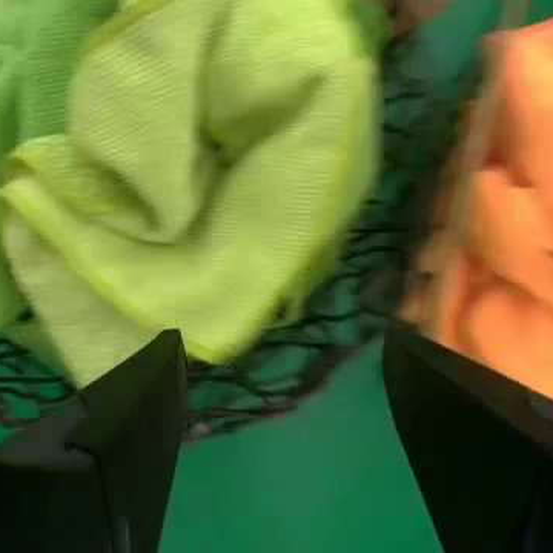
The thin dark netting @ x=252, y=377: lateral and vertical shift needed to align the TCP in centimetres?
left 0.1, down 9.4
Along the direction of approach, how far does the thin dark netting @ x=252, y=377 lie ahead of the tips in centimetres? Number only.
14.4
